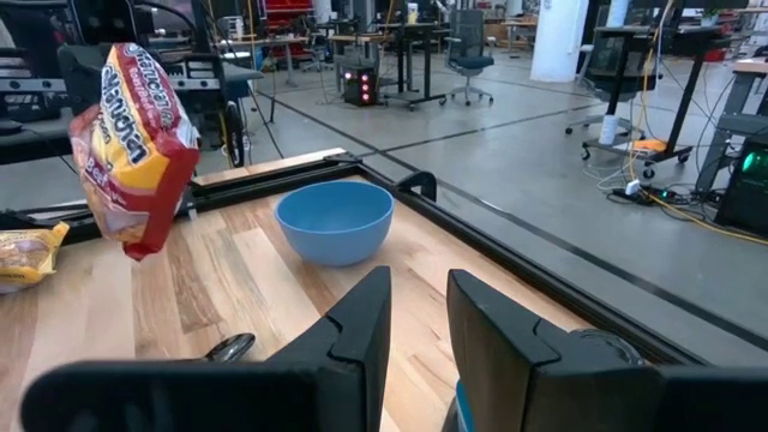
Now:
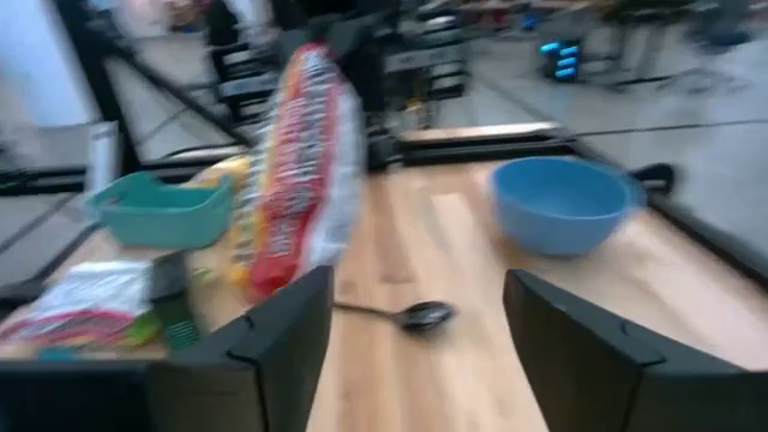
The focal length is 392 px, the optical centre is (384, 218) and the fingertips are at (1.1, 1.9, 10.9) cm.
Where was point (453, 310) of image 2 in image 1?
[250, 341]
